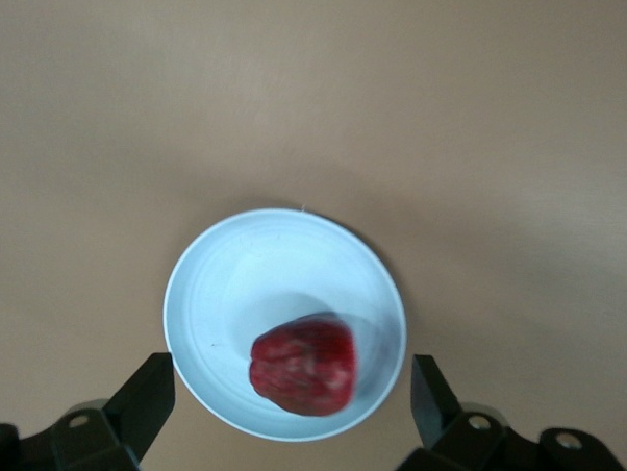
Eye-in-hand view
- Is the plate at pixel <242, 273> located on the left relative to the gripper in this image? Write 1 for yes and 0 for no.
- 1
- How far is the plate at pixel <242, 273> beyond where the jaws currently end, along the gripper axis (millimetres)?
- approximately 177 millimeters
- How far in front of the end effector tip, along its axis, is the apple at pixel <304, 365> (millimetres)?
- approximately 121 millimeters
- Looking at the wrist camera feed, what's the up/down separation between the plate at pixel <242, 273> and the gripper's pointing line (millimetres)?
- up 6 millimeters
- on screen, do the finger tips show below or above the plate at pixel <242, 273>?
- below
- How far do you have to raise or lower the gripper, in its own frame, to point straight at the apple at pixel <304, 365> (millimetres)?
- down 49 millimeters
